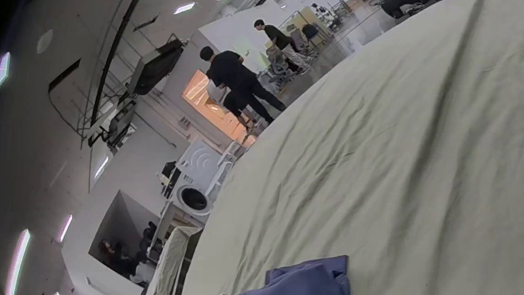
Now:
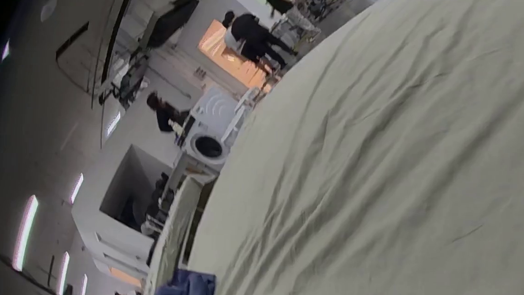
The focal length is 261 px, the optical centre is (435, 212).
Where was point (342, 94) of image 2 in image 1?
[292, 166]
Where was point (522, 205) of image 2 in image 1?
[367, 250]
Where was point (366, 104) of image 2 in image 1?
[304, 177]
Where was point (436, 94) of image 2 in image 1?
[341, 171]
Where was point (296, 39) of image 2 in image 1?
[276, 91]
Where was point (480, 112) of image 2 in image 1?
[359, 186]
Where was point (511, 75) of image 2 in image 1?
[384, 153]
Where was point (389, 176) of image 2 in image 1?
[308, 234]
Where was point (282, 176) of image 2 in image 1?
[250, 233]
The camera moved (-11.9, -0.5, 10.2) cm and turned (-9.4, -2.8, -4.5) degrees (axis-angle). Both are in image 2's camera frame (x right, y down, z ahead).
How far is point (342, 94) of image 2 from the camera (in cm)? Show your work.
Same point in image 1: (292, 166)
Lens distortion: too large to triangulate
Depth by eye ≈ 40.9 cm
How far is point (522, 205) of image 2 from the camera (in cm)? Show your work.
Same point in image 1: (367, 250)
Lens distortion: small
With the camera's turn undone = (367, 250) rotated by (9.4, 2.8, 4.5) degrees = (380, 202)
Parallax in x = 380 − 522 = -142 px
Pixels from centre = 380 − 435 = -55 px
Depth = (focal length × move right − pixels from centre × move ahead) ÷ parallax = (261 × (-11.9) − (-55) × 10.2) ÷ (-142) = (-3105.9 − (-561)) ÷ (-142) = -2544.9 ÷ (-142) = 17.9 cm
